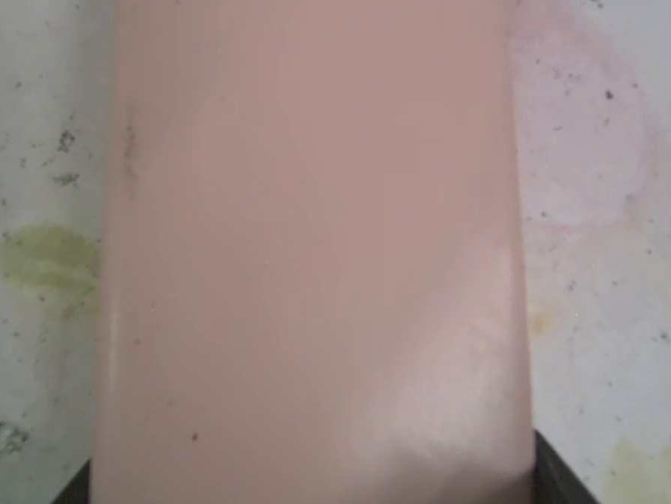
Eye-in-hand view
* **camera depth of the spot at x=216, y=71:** 8.1 centimeters
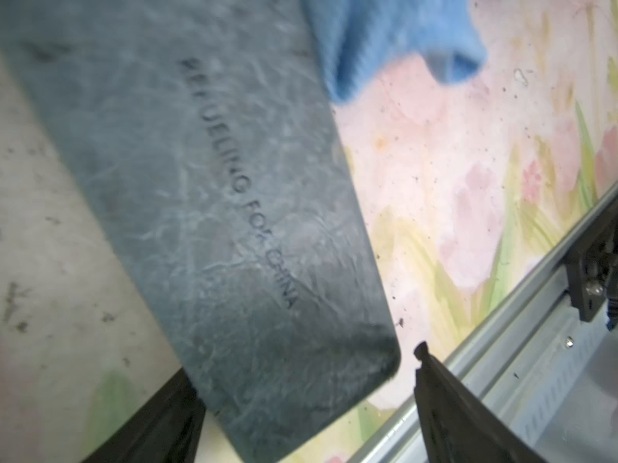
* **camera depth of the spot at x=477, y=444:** 6.3 centimeters
